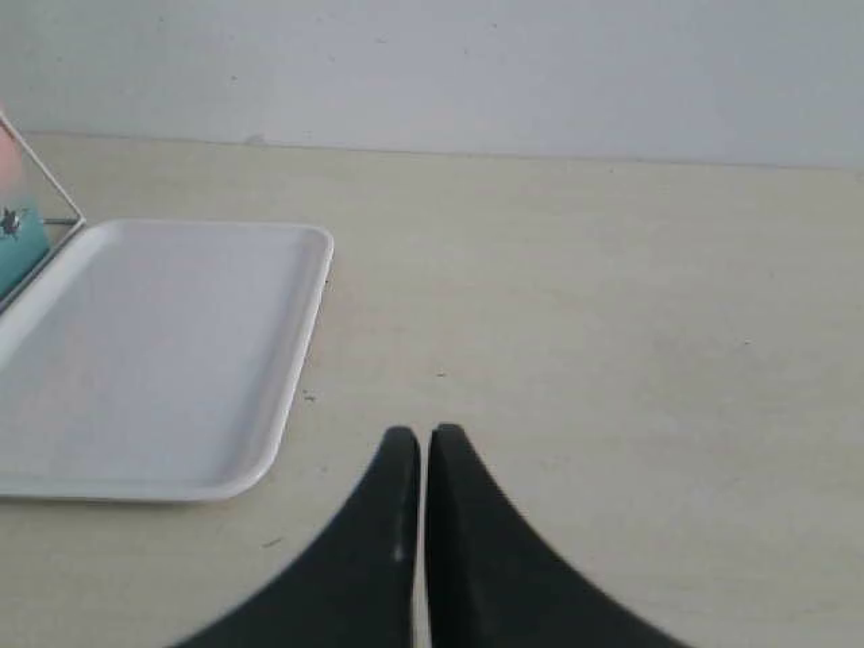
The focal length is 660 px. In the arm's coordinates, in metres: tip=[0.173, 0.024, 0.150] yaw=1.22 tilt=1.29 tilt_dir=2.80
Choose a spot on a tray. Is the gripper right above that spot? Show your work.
Tray: at (154, 344)
Going straight down, the gripper lands: below the picture
Offset right in the picture ~ -0.165 m
Offset up in the picture ~ 0.232 m
Picture right, in the arm's axes = (cos(yaw), sin(yaw)) = (cos(1.22), sin(1.22)) = (0.344, 0.939)
Picture up, in the arm's axes = (-sin(yaw), cos(yaw)) = (-0.939, 0.344)
Move = offset right * picture right + offset up * picture up = -0.165 * (0.344, 0.939) + 0.232 * (-0.939, 0.344) = (-0.275, -0.075) m
New position = tip + move = (0.173, 0.024) + (-0.275, -0.075) = (-0.102, -0.051) m
Length of the move = sqrt((-0.275)**2 + (-0.075)**2) = 0.285 m
Lined up (within 0.02 m)? 0.285 >= 0.02, so no
